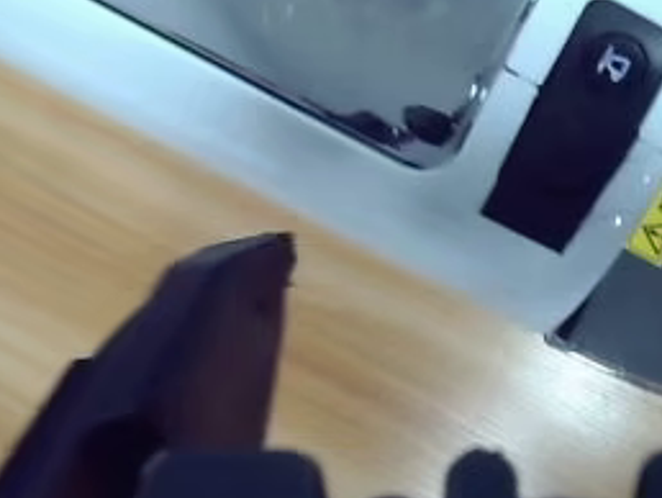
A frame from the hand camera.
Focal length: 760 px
### Verify: pixel (416, 401) has smaller depth from the camera than the black button at (617, 62).
No

### Verify: pixel (29, 214) has smaller depth from the camera than pixel (88, 29).
No

### Verify: pixel (132, 57) has smaller depth from the camera than pixel (129, 263).
Yes

### Verify: pixel (306, 337) has smaller depth from the camera than pixel (552, 170).
No

### Between the black button at (617, 62) and pixel (29, 214), how far is it? I need it in millimetres.
336 millimetres

### Give the 3D distance separating pixel (552, 170) and pixel (129, 263). I need it in millimetres.
294 millimetres

